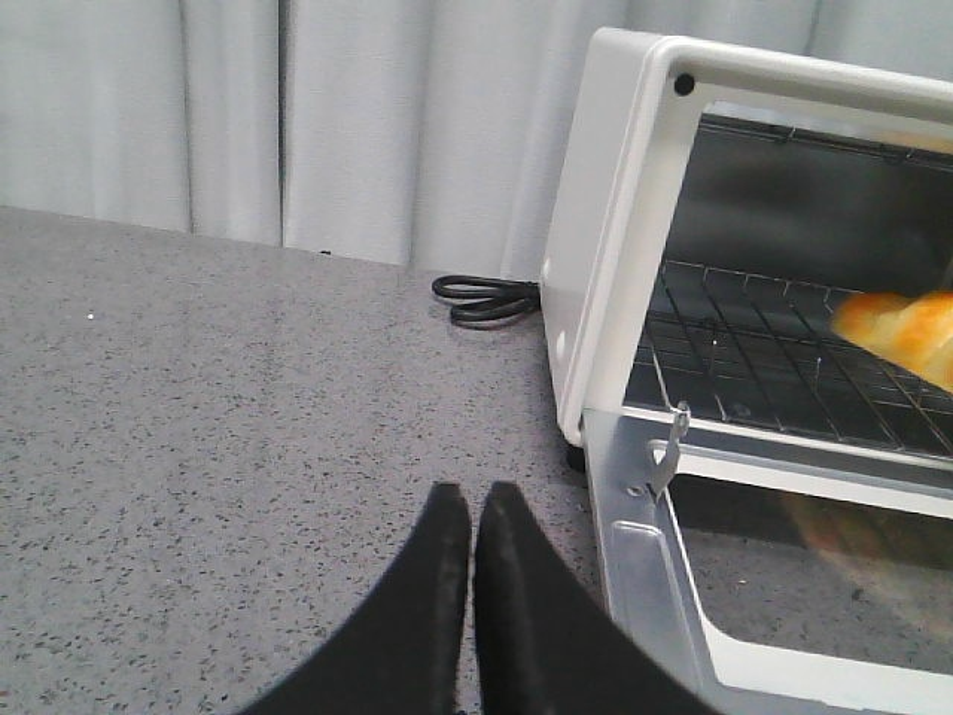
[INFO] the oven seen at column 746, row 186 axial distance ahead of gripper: 39.3 cm.
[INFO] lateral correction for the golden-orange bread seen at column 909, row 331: Right.
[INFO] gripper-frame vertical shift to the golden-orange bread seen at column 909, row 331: Down 4.8 cm.
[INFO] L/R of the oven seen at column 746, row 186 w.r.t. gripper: Right.
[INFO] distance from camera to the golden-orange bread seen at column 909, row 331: 33.9 cm.
